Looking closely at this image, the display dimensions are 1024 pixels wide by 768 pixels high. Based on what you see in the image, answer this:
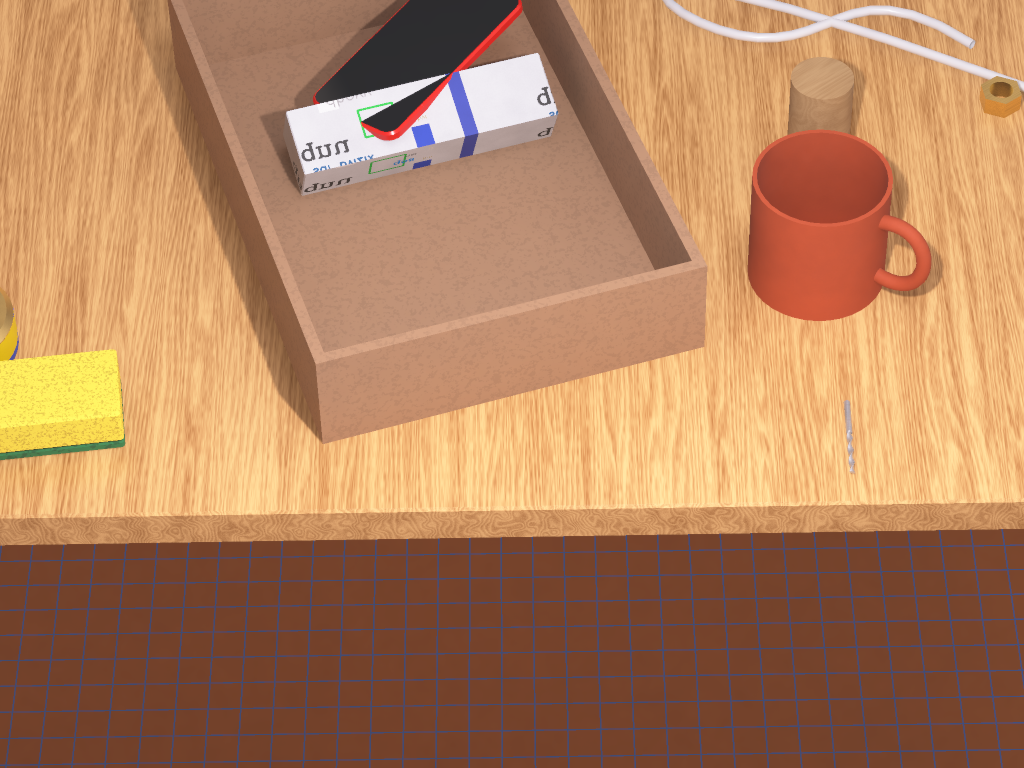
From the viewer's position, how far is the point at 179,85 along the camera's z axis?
2334mm

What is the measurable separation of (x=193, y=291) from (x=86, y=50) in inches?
10.26

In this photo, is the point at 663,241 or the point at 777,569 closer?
the point at 663,241

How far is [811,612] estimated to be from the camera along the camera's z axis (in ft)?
10.232

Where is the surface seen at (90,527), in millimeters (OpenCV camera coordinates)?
(-266, 90, 2072)

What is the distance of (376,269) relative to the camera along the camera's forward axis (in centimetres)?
220.1

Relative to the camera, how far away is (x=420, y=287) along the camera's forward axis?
86.19 inches

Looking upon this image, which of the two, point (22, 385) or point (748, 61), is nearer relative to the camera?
point (22, 385)

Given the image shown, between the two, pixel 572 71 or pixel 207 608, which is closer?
pixel 572 71

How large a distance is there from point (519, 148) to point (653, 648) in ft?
3.022

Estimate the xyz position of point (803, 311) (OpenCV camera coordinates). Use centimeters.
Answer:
(19.2, -4.8, 216.1)

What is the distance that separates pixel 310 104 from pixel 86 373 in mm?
313

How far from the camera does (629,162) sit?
2191 millimetres

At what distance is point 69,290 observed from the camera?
2.197m

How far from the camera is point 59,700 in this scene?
10.051 ft

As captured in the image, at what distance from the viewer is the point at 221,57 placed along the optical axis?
7.685 feet

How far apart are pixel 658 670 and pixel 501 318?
1062mm
